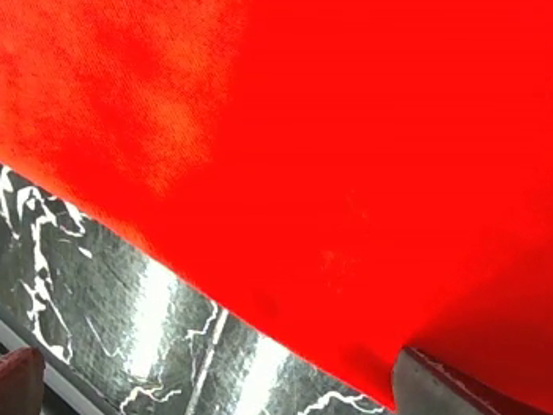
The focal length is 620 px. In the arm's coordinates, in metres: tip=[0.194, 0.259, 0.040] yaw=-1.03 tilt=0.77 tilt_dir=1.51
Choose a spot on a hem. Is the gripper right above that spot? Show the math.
Hem: pixel (274, 322)
Going straight down, the gripper lands at: (272, 322)
Offset right in the picture ≈ 0.000 m
Offset up in the picture ≈ 0.000 m
Picture right, in the arm's axes = (cos(yaw), sin(yaw)) = (cos(-1.03), sin(-1.03)) = (0.515, -0.857)
Picture up, in the arm's axes = (-sin(yaw), cos(yaw)) = (0.857, 0.515)
Move = offset right × picture right + offset up × picture up = 0.000 × (0.515, -0.857) + 0.000 × (0.857, 0.515) = (0.000, 0.000) m
New position = tip + move = (0.194, 0.259) + (0.000, 0.000) = (0.194, 0.259) m
Distance to move = √(0.000² + 0.000²) = 0.000 m
Lined up (within 0.02 m)? 0.000 < 0.02, so yes
